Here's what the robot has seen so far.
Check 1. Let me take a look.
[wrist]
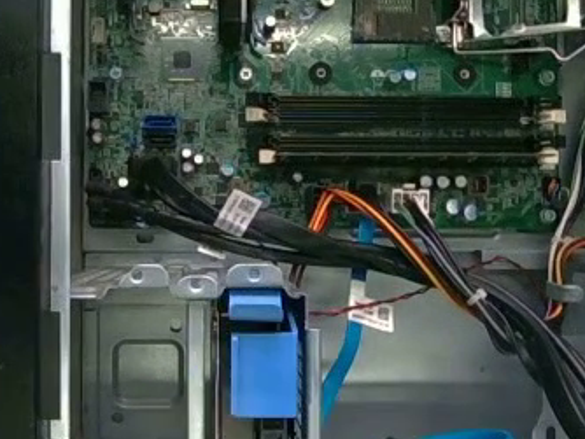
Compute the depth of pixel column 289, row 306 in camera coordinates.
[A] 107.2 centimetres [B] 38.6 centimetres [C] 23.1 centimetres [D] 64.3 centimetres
[C]
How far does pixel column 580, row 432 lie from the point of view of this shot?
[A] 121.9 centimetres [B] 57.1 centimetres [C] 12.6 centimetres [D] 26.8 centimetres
[D]
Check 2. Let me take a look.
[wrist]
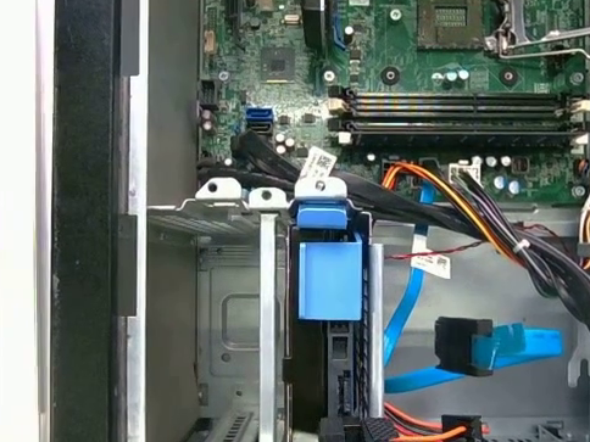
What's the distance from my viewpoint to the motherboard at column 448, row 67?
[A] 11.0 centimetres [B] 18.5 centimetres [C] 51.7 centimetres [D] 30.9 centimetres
[D]
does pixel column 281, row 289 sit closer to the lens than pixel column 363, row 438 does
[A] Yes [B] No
[B]
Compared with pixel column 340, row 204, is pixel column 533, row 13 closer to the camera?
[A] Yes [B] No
[B]
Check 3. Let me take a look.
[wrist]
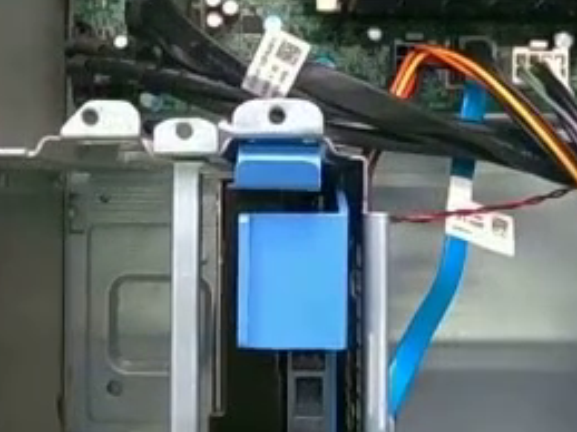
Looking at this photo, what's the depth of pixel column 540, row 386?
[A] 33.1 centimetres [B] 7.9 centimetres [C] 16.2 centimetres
[A]
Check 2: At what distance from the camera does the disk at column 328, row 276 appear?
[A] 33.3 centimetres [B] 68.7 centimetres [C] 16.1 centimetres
[C]
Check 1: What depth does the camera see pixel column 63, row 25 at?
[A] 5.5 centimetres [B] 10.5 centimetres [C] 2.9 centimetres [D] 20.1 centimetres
[D]
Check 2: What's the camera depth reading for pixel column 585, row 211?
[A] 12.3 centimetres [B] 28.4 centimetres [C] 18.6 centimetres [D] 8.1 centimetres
[B]
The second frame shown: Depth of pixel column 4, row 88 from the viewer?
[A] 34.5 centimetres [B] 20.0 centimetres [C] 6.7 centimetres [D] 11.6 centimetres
[A]
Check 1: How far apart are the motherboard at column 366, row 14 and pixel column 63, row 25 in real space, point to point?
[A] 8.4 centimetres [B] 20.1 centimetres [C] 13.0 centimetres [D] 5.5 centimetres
[B]
